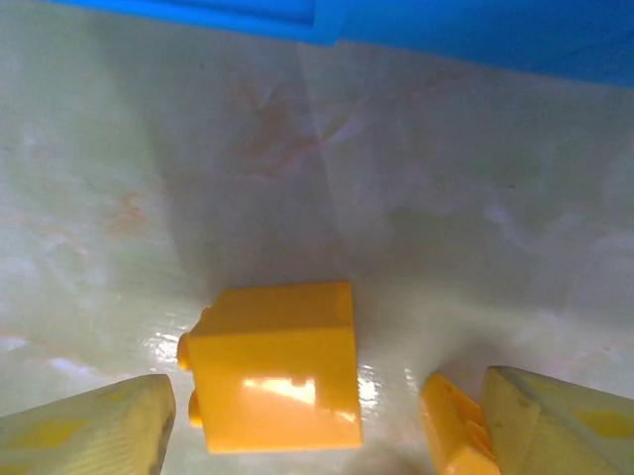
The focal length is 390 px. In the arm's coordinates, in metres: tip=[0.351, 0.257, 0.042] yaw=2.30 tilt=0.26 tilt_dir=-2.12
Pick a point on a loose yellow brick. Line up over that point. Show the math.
Loose yellow brick: at (272, 366)
Spot straight below the gripper: (327, 389)
Error right in the image ≈ -0.012 m
Error up in the image ≈ 0.008 m
Image right, in the arm's axes = (cos(yaw), sin(yaw)) = (cos(2.30), sin(2.30)) = (-0.666, 0.746)
Image up, in the arm's axes = (-sin(yaw), cos(yaw)) = (-0.746, -0.666)
Move = error right · image right + error up · image up = -0.012 · (-0.666, 0.746) + 0.008 · (-0.746, -0.666) = (0.002, -0.014) m
Target = tip + move = (0.351, 0.257) + (0.002, -0.014) = (0.353, 0.243) m
Length of the move = √(0.002² + (-0.014)²) = 0.014 m
Lined up to begin with (within 0.02 m)? 0.014 < 0.02, so yes
